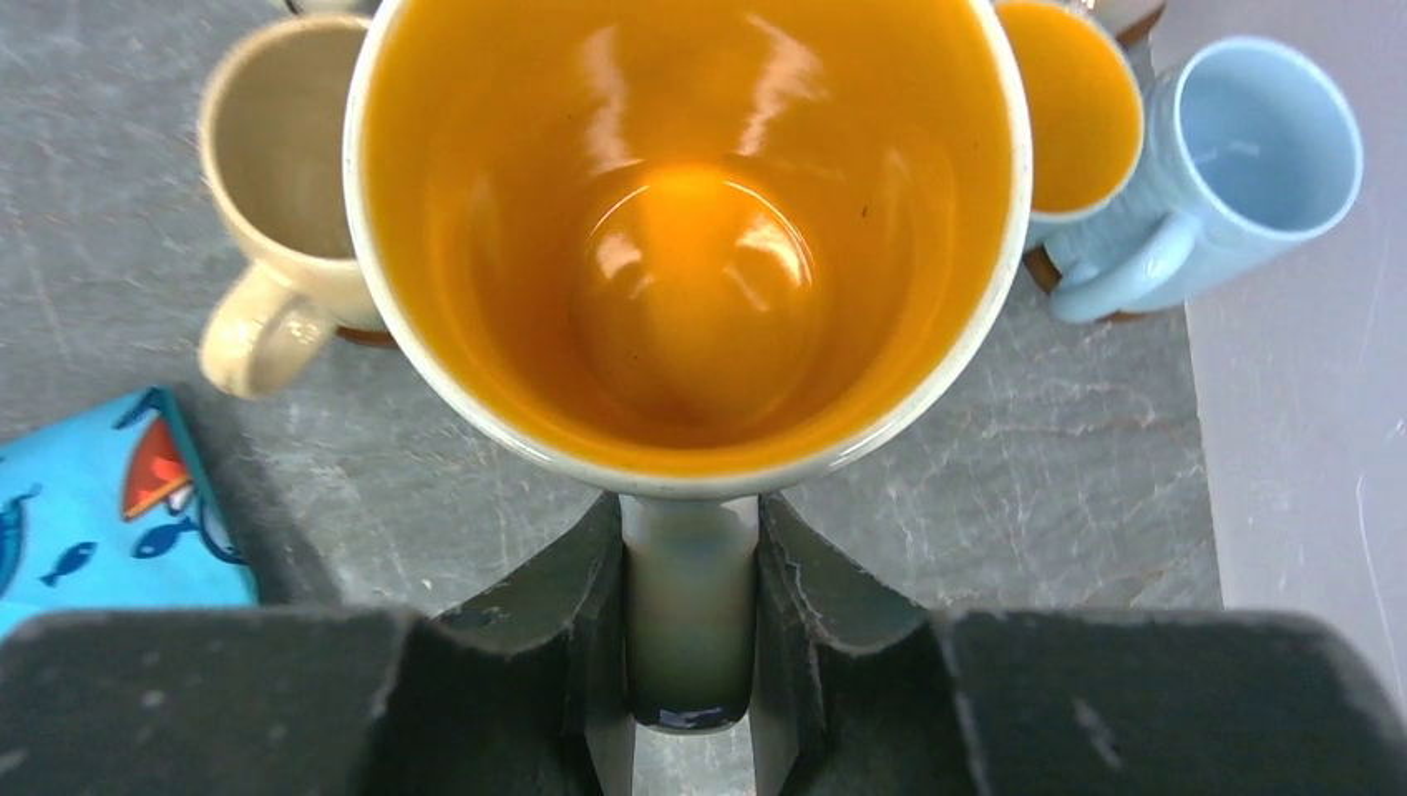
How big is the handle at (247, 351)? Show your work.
Real size ~ 4.0 cm
Opposite edges: (218, 388), (297, 292)
Apparent size = sqrt((297 - 218)**2 + (388 - 292)**2) = 124 px
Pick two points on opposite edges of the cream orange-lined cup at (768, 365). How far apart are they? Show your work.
Real size ~ 6.7 cm
Opposite edges: (415, 365), (964, 365)
Apparent size = 964 - 415 = 549 px
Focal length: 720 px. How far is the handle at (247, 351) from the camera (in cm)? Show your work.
Distance = focal length * real size / apparent size = 720 * 4.0 / 124 = 23.2 cm
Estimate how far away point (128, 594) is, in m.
0.242
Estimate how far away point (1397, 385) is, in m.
0.330
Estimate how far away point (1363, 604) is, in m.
0.345
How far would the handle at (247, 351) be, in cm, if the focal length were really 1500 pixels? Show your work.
Distance = focal length * real size / apparent size = 1500 * 4.0 / 124 = 48.4 cm
